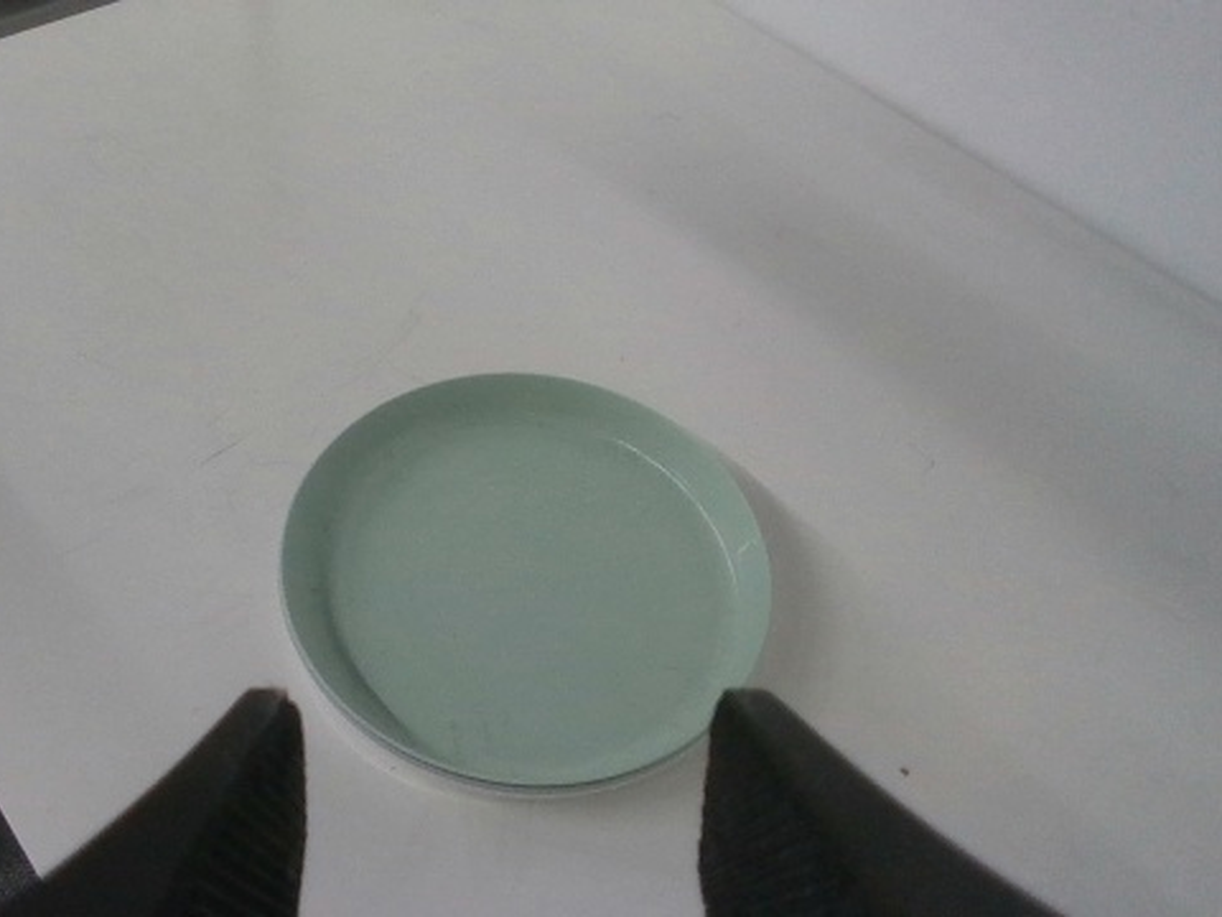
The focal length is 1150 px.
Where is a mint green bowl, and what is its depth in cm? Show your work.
Pixel: (530, 564)
Endpoints: (283, 582), (767, 582)
Span in the image = 767 - 283 = 484 px
True span ≈ 18.8 cm
Depth = focal length * true span / span in the image = 1150 * 18.8 / 484 = 44.7 cm
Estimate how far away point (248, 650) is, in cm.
44.2
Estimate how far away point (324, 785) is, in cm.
41.0
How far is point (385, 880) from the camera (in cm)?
39.1
